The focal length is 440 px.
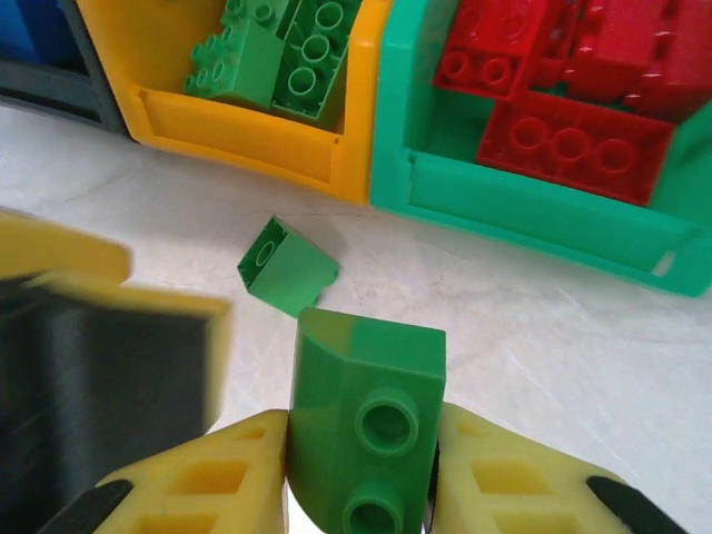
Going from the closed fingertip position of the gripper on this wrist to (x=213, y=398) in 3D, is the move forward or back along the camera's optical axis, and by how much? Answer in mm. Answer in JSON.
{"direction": "forward", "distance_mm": 29}

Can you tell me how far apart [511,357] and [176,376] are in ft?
0.449

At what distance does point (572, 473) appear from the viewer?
6.4 cm

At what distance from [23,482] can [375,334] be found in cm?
8.0

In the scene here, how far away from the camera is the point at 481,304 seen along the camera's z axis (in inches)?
7.54

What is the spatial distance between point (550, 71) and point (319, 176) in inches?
3.96

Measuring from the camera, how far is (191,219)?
0.760 ft

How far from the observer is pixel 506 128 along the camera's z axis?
0.174 m

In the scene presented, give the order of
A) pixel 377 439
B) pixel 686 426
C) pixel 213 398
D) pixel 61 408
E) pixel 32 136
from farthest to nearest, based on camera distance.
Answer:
pixel 32 136, pixel 686 426, pixel 213 398, pixel 61 408, pixel 377 439

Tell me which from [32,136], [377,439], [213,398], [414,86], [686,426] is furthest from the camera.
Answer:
[32,136]

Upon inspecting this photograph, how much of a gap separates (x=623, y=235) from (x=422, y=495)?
118 millimetres

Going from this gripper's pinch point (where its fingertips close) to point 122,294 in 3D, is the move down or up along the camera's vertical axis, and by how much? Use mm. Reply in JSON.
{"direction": "up", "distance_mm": 29}

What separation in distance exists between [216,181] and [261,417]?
172mm

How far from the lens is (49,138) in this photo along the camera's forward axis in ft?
0.859

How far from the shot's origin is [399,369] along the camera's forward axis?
0.220ft

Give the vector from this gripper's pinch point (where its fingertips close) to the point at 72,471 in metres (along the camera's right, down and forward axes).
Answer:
(-0.062, 0.009, 0.002)

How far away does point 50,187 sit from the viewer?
0.846 feet

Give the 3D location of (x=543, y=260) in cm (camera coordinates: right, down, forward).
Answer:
(8.3, -0.3, 18.7)

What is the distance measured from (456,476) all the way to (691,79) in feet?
0.538

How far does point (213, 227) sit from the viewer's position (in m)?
0.228

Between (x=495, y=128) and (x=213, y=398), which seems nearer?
(x=213, y=398)

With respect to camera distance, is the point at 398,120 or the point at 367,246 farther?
the point at 367,246

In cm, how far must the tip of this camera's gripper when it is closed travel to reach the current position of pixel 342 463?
2.3

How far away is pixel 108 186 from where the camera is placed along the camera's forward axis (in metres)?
0.247

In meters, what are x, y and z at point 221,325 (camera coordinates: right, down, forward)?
(-0.035, 0.015, 0.117)

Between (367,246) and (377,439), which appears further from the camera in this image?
(367,246)

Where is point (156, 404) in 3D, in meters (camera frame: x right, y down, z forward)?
(-0.047, 0.033, 0.105)
